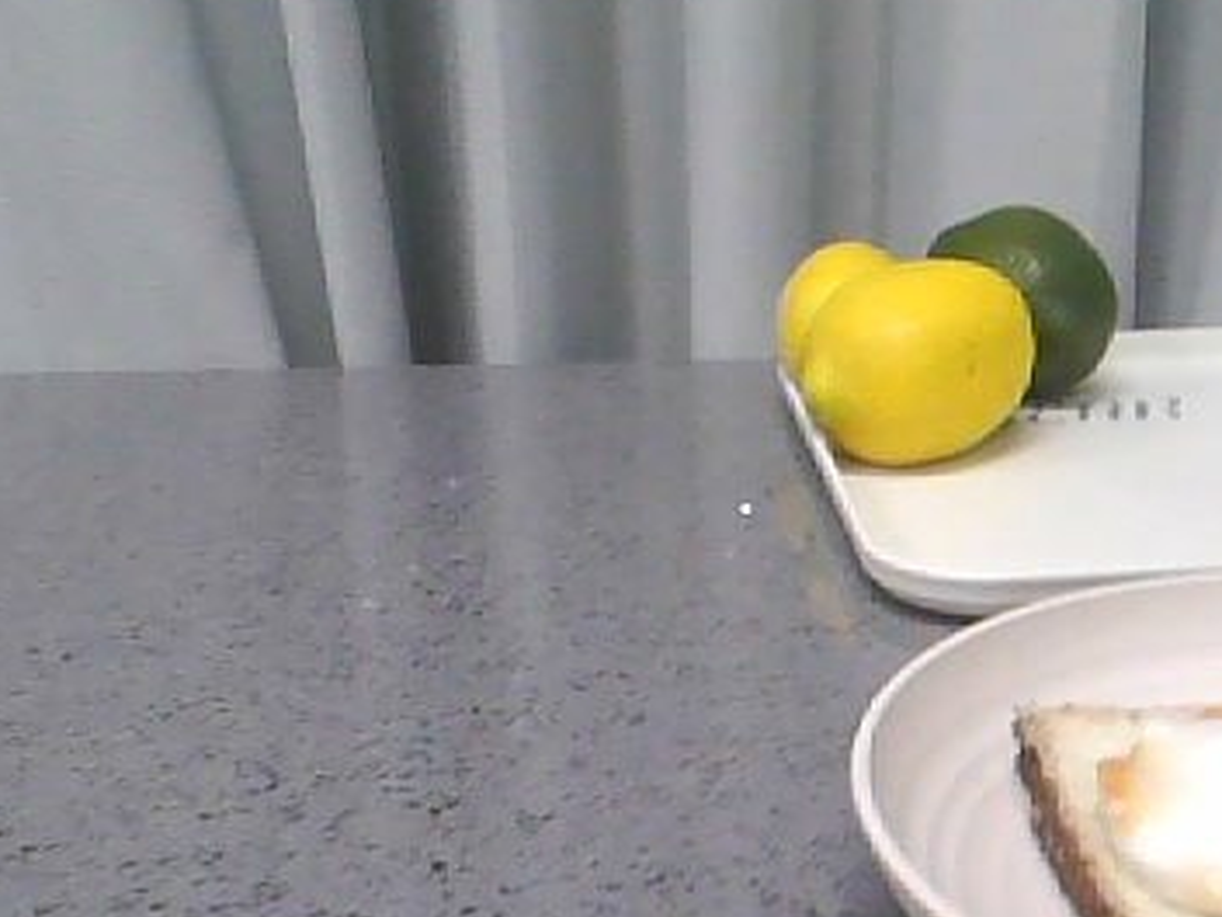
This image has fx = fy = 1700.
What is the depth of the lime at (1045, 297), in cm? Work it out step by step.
True size ~ 6.6 cm
Edge pixels: (987, 214), (1093, 365)
Size in the image = sqrt((1093 - 987)**2 + (365 - 214)**2) = 184 px
Distance = focal length * true size / size in the image = 1700 * 6.6 / 184 = 61.0 cm
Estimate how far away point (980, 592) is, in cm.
42.2
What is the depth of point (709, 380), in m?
0.668
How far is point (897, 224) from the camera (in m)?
0.731
